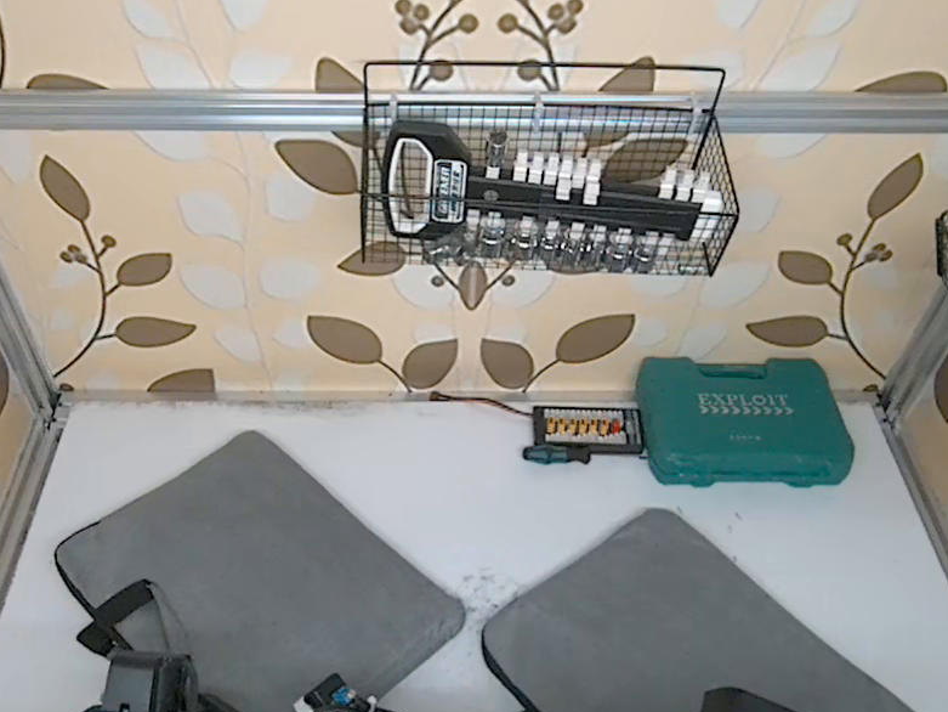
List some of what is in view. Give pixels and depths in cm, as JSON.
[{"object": "black socket holder rail", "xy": [430, 190], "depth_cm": 86.8}, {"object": "black screwdriver bit set", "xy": [561, 434], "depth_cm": 117.3}, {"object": "green plastic tool case", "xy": [781, 423], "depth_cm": 114.3}]
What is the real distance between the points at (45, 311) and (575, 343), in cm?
70.0
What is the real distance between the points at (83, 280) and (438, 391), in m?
0.486
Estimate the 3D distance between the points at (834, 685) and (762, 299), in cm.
48.9
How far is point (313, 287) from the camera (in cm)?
113.3
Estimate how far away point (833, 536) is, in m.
1.095
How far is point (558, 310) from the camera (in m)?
1.155
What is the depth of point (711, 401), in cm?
116.3
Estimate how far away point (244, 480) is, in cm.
113.2
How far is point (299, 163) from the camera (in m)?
0.998
